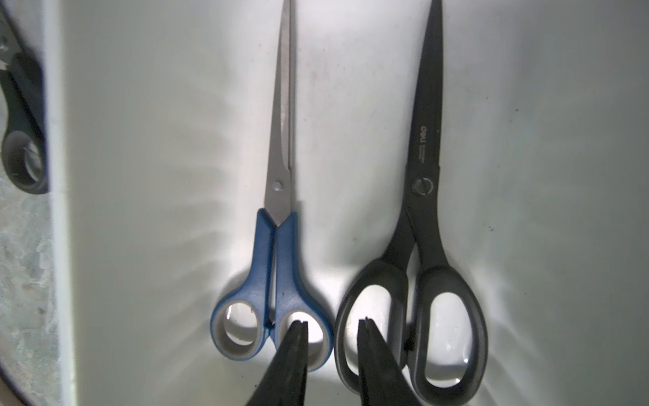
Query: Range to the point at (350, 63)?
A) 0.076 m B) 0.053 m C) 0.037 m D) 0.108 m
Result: D)
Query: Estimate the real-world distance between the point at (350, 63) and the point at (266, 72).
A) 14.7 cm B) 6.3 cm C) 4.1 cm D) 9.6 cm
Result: C)
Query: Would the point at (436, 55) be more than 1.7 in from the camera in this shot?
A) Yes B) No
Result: A)
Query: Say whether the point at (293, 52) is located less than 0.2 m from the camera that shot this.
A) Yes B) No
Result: A)
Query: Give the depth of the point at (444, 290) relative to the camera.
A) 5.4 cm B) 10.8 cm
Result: B)
